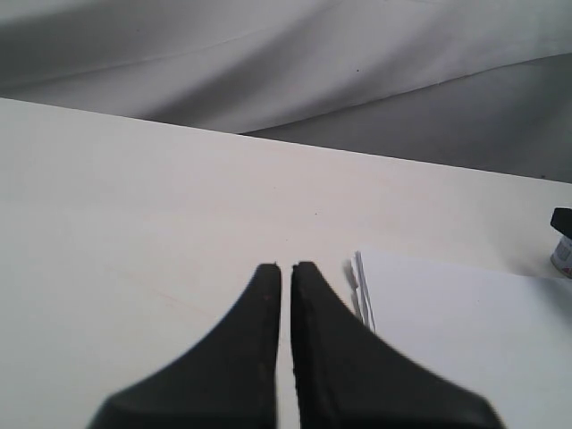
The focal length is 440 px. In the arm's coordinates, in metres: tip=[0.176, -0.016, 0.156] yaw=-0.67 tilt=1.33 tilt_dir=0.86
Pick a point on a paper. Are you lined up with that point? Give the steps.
Paper: at (465, 340)
Going straight down, the gripper lands: below the picture
Error right in the picture ~ 0.192 m
Error up in the picture ~ 0.165 m
Picture right, in the arm's axes = (cos(yaw), sin(yaw)) = (cos(-0.67), sin(-0.67)) = (0.784, -0.621)
Picture up, in the arm's axes = (-sin(yaw), cos(yaw)) = (0.621, 0.784)
Move = error right * picture right + error up * picture up = 0.192 * (0.784, -0.621) + 0.165 * (0.621, 0.784) = (0.253, 0.010) m
Target = tip + move = (0.176, -0.016) + (0.253, 0.010) = (0.429, -0.006) m
Distance to move = sqrt(0.253**2 + 0.010**2) = 0.253 m
Lined up (within 0.02 m)? 0.253 >= 0.02, so no
